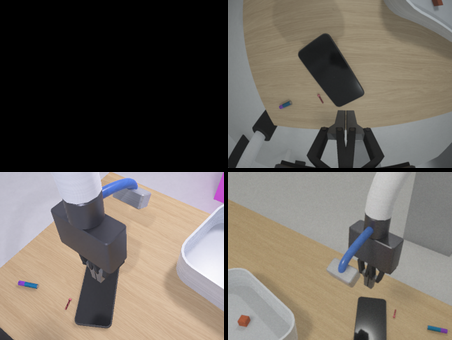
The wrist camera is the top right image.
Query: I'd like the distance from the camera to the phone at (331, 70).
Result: 0.205 metres
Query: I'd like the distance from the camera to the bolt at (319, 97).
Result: 0.238 metres
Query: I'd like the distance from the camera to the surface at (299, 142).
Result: 1.645 metres
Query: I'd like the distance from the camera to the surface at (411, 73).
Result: 0.208 metres
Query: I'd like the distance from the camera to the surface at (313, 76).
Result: 0.211 metres
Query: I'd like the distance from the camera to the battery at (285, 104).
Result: 0.245 metres
